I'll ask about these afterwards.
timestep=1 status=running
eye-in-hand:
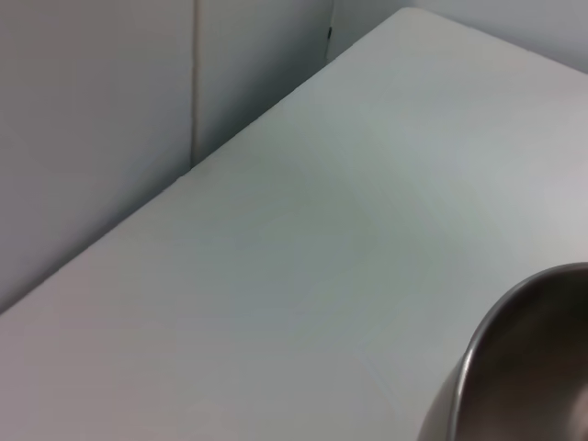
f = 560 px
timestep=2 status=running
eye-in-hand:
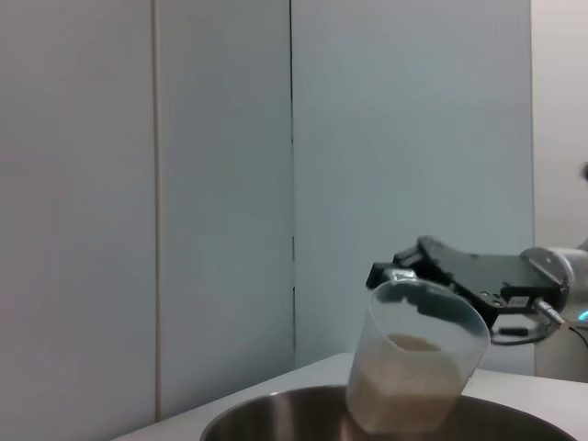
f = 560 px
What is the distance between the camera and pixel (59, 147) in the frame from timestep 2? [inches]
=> 20.4 inches
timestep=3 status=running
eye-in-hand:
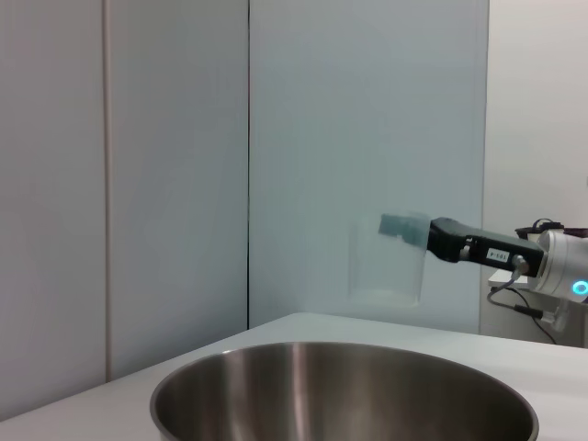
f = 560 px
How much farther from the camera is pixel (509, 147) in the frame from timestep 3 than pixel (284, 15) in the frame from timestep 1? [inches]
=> 73.4 inches
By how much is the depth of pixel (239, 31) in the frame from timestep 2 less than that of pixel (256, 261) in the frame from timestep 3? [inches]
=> 6.9 inches
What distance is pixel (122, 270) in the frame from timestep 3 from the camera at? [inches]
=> 25.6 inches
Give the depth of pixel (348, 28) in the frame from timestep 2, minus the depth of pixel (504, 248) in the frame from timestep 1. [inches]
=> 19.1 inches
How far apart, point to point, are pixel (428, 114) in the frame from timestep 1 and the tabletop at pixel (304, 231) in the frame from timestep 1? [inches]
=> 8.2 inches
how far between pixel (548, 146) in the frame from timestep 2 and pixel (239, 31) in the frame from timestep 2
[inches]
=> 73.0 inches
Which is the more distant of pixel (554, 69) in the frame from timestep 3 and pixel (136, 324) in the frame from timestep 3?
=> Pixel (554, 69) in the frame from timestep 3
